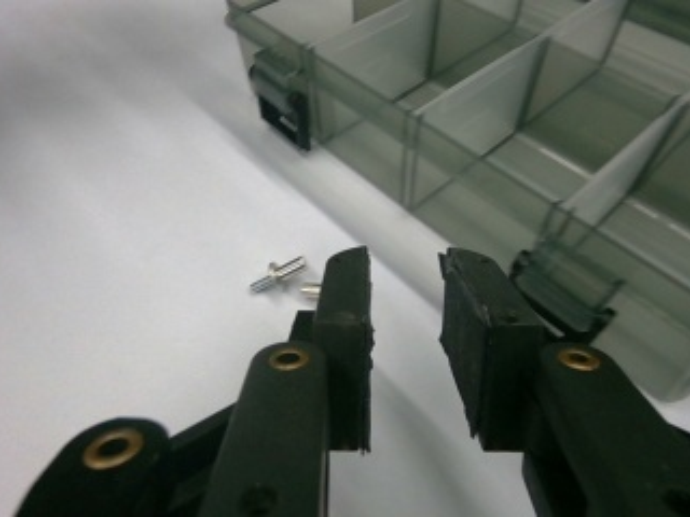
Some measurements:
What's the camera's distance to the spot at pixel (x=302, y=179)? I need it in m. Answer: It's 0.177 metres away.
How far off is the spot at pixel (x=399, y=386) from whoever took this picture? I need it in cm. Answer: Around 12.9 centimetres.
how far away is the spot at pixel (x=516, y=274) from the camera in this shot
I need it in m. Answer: Around 0.119 metres.
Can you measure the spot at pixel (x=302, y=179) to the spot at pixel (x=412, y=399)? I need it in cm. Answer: Approximately 9.1 centimetres.
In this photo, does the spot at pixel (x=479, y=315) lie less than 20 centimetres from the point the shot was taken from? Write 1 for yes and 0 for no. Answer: 1
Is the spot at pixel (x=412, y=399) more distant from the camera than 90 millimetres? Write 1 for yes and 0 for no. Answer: 1
